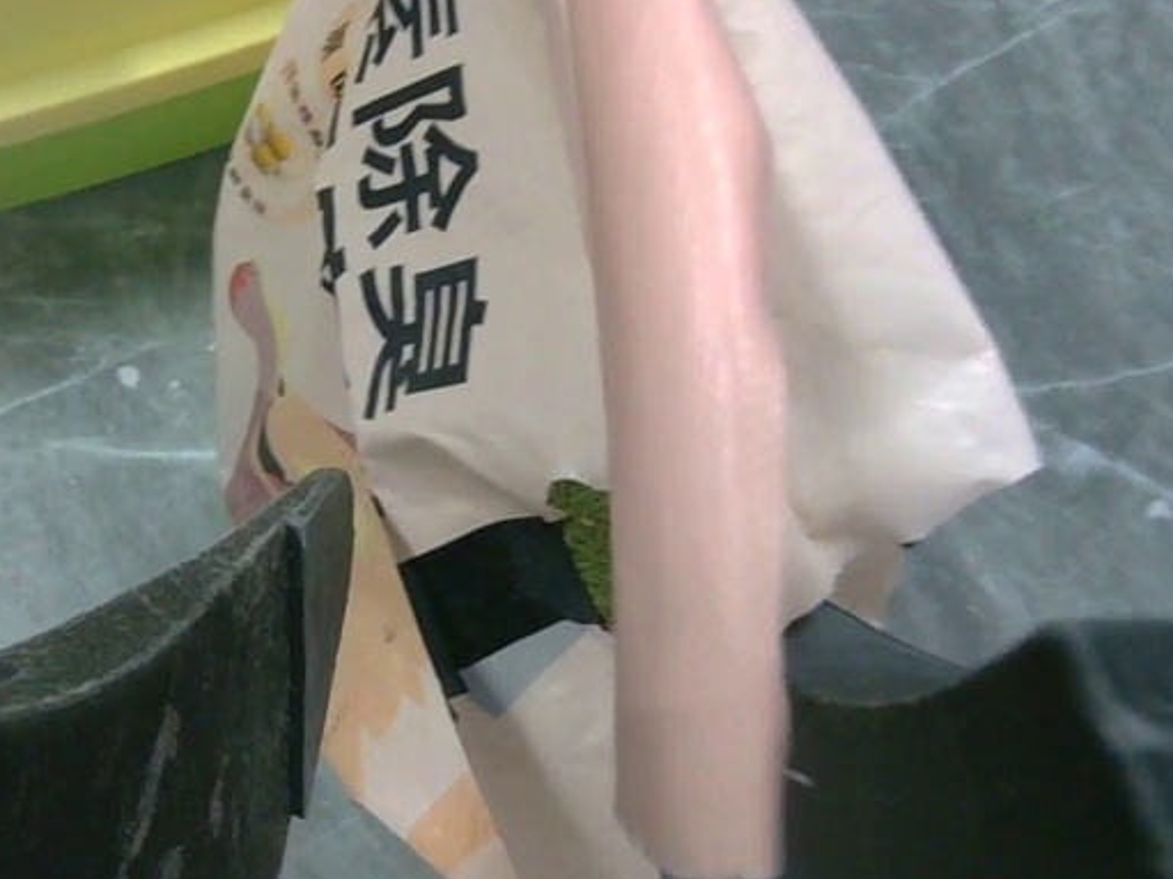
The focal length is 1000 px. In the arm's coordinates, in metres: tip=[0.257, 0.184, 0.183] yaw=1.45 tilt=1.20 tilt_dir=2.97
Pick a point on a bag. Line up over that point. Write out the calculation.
Bag: at (490, 104)
Going straight down, the gripper lands at: (487, 499)
Error right in the picture ≈ -0.003 m
Error up in the picture ≈ 0.048 m
Picture right, in the arm's axes = (cos(yaw), sin(yaw)) = (cos(1.45), sin(1.45)) = (0.121, 0.993)
Picture up, in the arm's axes = (-sin(yaw), cos(yaw)) = (-0.993, 0.121)
Move = error right · picture right + error up · picture up = -0.003 · (0.121, 0.993) + 0.048 · (-0.993, 0.121) = (-0.048, 0.003) m
New position = tip + move = (0.257, 0.184) + (-0.048, 0.003) = (0.209, 0.187) m
Length of the move = √((-0.048)² + 0.003²) = 0.048 m
Lined up to begin with (within 0.02 m)? 0.048 ≥ 0.02, so no
